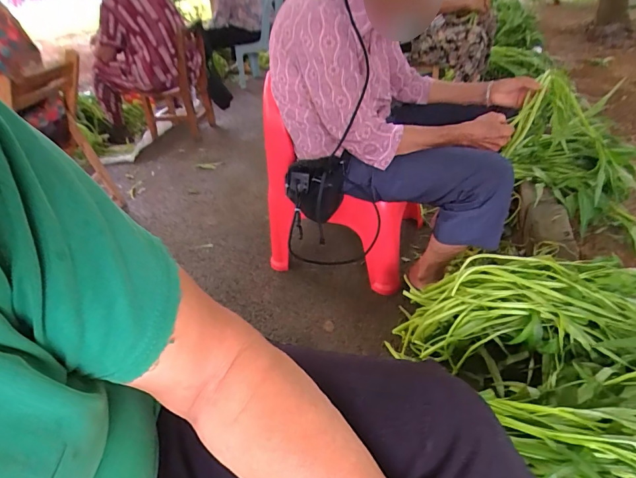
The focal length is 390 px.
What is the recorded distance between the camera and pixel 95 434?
0.768ft

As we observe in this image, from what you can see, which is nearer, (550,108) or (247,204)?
(550,108)

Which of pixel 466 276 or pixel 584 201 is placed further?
pixel 584 201

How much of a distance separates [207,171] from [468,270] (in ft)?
4.845

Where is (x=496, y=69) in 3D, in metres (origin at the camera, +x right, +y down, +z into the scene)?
(1.111, -1.054, 2.422)

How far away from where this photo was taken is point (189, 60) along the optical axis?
2140 mm

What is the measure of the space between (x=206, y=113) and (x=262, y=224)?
1310 millimetres

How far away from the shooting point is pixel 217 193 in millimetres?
1745

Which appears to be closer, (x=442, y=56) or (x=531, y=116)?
(x=531, y=116)

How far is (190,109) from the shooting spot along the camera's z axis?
2340 mm

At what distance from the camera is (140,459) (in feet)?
0.965

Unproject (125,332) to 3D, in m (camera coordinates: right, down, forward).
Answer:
(-0.115, 0.056, 0.232)

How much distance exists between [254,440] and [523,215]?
4.069 feet

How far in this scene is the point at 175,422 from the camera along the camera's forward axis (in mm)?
335

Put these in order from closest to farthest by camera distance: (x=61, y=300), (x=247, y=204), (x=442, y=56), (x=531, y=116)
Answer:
(x=61, y=300) < (x=531, y=116) < (x=247, y=204) < (x=442, y=56)

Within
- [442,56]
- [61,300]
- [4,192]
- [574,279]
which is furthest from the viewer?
[442,56]

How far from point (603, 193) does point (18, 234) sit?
134.7cm

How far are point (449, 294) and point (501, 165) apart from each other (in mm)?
284

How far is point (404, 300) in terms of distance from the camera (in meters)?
1.055

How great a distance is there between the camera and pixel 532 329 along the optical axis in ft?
2.366

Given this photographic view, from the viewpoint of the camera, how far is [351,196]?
0.971m

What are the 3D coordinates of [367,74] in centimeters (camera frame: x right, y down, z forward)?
(10.6, -35.0, 82.7)

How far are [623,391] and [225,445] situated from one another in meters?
0.626
